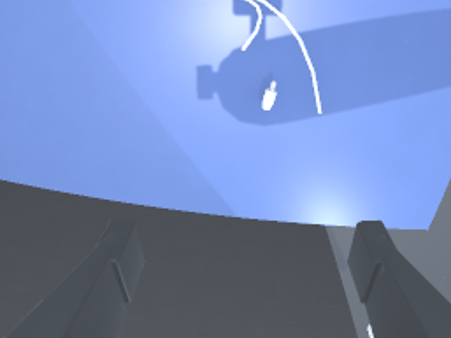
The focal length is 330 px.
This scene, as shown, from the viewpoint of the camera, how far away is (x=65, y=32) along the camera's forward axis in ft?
1.080

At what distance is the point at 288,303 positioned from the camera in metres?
0.712

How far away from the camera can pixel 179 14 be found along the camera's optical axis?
1.038 ft

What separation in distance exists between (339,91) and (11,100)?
0.417m

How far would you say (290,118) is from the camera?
362 mm

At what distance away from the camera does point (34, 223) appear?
33.48 inches

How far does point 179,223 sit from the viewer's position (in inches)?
37.33

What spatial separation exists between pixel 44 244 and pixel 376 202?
80.3cm

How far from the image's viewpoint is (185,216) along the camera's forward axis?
3.218 ft

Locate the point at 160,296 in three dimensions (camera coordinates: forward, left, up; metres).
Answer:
(0.701, 0.150, -0.290)

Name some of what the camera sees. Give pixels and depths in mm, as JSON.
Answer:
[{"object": "plug", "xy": [269, 97], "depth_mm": 340}]

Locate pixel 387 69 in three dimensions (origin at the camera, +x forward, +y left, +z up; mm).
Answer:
(326, -180, 111)

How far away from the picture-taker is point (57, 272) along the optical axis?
2.333 feet
